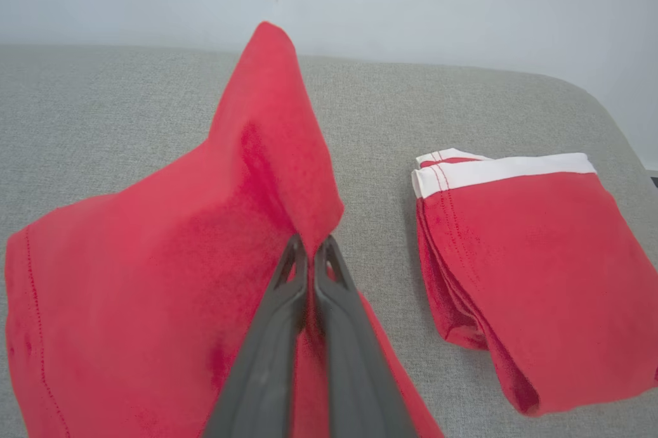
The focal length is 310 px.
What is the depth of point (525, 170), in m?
0.216
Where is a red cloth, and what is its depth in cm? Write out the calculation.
Pixel: (549, 296)
Edges: (522, 158), (572, 408)
Apparent span = sqrt((572 - 522)^2 + (408 - 158)^2) = 255 px
Actual span: about 15.5 cm
Distance from the camera = focal length * actual span / apparent span = 310 * 15.5 / 255 = 18.8 cm
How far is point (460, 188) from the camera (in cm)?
20.5
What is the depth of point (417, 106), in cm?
32.2
